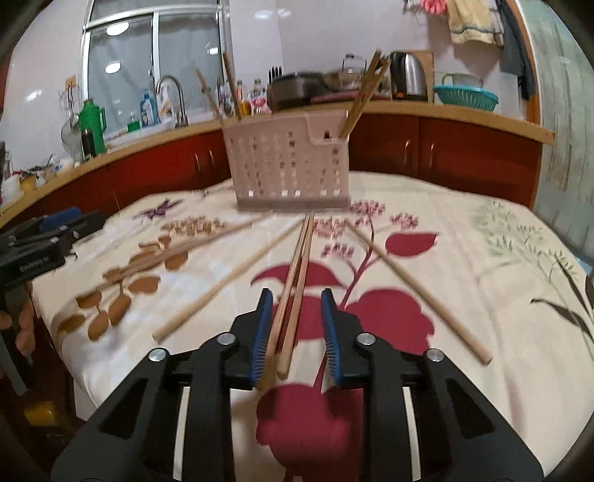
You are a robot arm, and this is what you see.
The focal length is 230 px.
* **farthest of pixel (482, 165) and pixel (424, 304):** pixel (482, 165)
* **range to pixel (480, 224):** 10.2 inches
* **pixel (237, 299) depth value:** 7.6 inches
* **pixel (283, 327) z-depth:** 6.4 inches
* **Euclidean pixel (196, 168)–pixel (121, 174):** 12.6 inches
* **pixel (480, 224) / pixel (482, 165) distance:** 13.4 inches
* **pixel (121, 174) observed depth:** 25.5 inches
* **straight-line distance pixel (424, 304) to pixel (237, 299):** 6.3 inches
